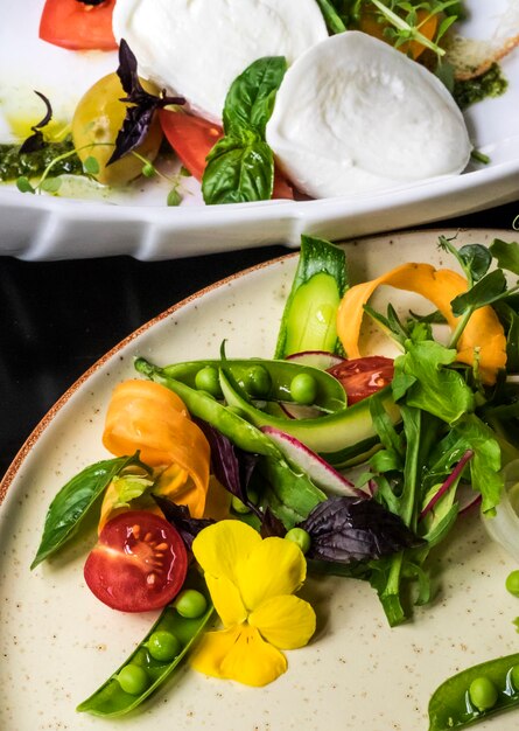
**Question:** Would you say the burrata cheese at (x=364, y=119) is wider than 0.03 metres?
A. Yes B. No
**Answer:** A. Yes

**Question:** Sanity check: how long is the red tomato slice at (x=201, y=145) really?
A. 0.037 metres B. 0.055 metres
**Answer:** B. 0.055 metres

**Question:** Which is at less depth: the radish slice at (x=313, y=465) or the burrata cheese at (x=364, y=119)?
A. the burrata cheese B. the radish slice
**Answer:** B. the radish slice

